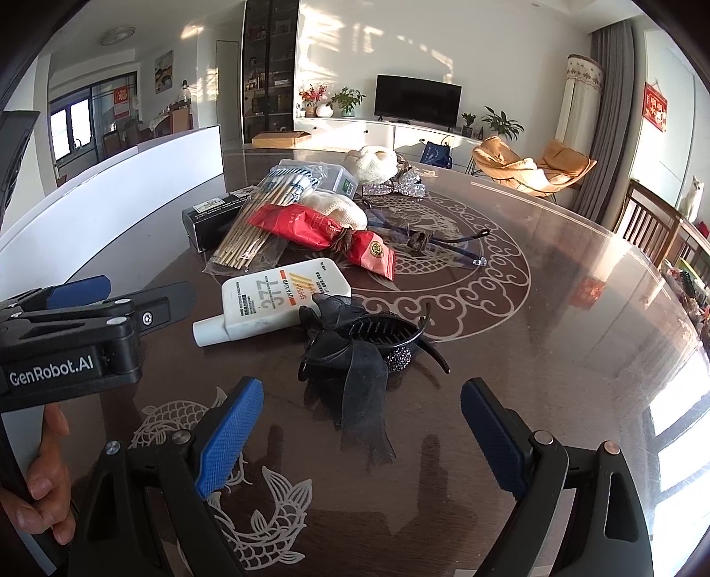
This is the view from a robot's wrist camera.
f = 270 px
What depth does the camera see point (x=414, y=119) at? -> 95.0 inches
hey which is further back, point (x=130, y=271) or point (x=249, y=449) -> point (x=130, y=271)
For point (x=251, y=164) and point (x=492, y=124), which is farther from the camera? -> point (x=492, y=124)
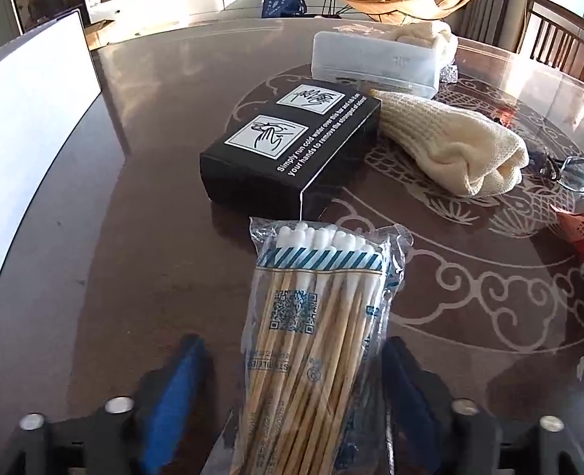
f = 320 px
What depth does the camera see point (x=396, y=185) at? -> 8.4 inches
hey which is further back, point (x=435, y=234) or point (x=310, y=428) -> point (x=435, y=234)
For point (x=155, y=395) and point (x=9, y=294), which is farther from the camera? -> point (x=9, y=294)
